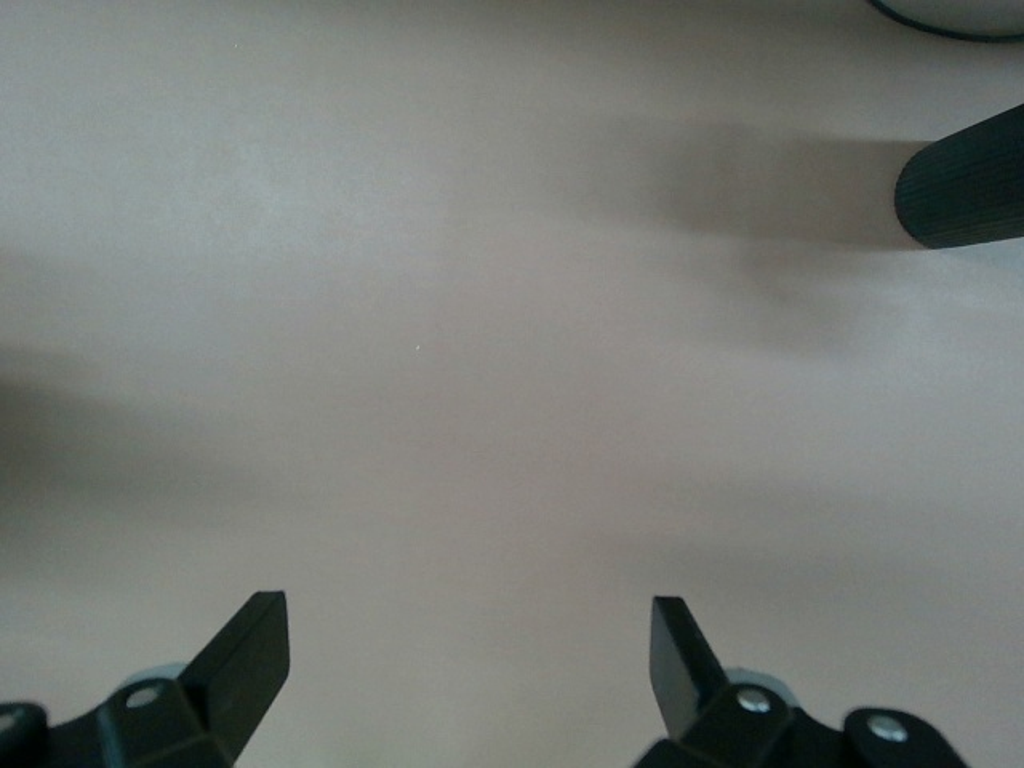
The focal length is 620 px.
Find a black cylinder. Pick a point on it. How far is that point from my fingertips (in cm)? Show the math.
Where the fingertips would meet: at (475, 611), depth: about 16.4 cm
Black cylinder: at (962, 184), depth: about 44.5 cm
Ahead = object depth - fingertip depth = 44.5 - 16.4 = 28.1 cm
Right of the fingertips: about 33.5 cm
Down from the fingertips: about -20.6 cm
Total distance = sqrt(ahead^2 + right^2 + down^2) = sqrt(28.1^2 + 33.5^2 + (-20.6)^2) = 48.3 cm
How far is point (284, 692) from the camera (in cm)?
63.9
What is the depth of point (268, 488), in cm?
61.2
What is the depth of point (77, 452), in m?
0.615
